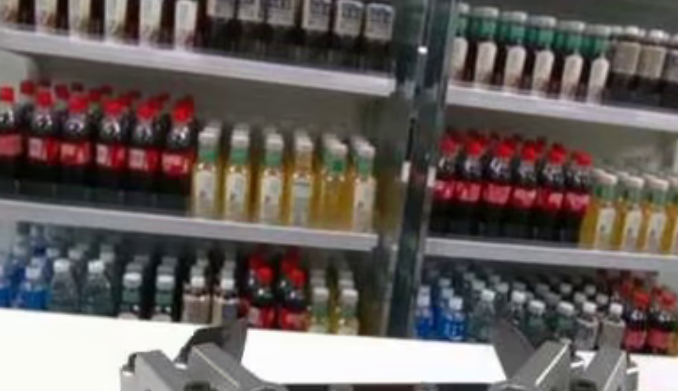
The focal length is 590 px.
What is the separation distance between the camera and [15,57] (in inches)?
55.94

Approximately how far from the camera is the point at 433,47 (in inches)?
48.83

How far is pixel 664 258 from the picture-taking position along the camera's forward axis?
148.3cm

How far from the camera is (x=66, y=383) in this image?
49.5 cm

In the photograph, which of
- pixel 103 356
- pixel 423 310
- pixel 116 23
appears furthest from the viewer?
pixel 423 310

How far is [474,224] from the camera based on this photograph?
4.747ft

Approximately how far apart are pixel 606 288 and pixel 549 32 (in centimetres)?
73.2

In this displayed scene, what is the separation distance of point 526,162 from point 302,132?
0.556 meters

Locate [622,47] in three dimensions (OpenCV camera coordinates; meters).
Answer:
(0.700, -0.367, 1.442)

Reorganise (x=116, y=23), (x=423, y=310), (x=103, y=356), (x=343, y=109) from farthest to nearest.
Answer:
(x=343, y=109) > (x=423, y=310) > (x=116, y=23) > (x=103, y=356)

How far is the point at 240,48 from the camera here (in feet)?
4.319

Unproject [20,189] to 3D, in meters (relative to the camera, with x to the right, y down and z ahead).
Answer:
(-0.699, -0.014, 1.273)

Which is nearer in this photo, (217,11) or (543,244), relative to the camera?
(217,11)

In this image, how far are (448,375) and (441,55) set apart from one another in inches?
31.78

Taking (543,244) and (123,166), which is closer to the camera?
(123,166)

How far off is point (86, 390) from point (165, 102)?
105.3cm

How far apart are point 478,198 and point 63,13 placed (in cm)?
103.4

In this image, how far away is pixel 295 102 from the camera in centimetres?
161.8

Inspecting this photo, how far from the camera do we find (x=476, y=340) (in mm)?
1479

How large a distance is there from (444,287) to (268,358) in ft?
3.419

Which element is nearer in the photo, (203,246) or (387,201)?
(387,201)

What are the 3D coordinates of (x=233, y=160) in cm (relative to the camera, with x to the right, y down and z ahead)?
(-23.9, -7.9, 132.6)

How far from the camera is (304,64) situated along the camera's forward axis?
134.3 centimetres
